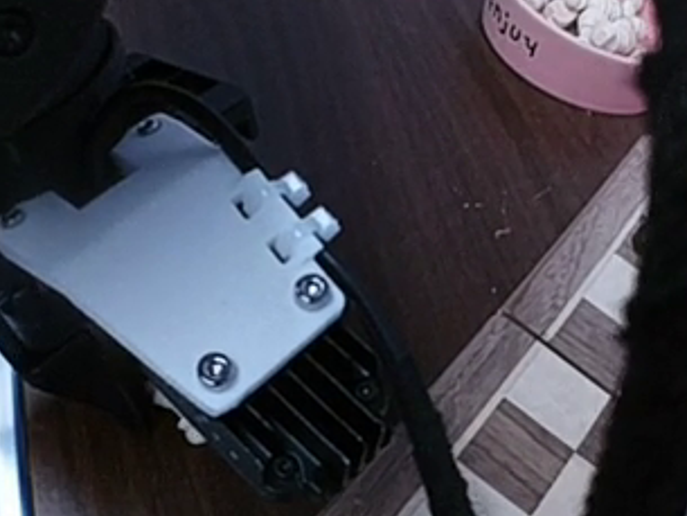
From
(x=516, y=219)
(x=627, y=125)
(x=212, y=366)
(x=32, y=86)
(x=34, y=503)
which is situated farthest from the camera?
(x=627, y=125)

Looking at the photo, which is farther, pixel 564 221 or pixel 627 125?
pixel 627 125

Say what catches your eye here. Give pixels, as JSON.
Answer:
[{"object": "black cable", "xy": [670, 183]}]

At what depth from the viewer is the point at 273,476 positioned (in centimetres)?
13.9

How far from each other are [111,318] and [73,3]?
0.071 meters

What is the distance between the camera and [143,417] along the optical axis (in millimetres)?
243

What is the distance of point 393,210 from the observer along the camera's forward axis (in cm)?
32.4

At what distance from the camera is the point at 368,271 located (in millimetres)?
305

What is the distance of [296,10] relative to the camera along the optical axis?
1.300 ft

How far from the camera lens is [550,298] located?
0.278 m

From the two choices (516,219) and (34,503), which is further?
(516,219)

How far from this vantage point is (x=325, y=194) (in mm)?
323

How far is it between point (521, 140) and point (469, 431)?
0.172m

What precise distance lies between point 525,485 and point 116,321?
15.1 centimetres

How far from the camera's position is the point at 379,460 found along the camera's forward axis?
0.763 ft

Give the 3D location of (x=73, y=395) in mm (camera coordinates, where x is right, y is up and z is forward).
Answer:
(-75, -37, 199)

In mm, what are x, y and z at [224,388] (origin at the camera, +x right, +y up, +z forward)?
(-22, -24, 137)

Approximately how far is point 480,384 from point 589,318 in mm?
55
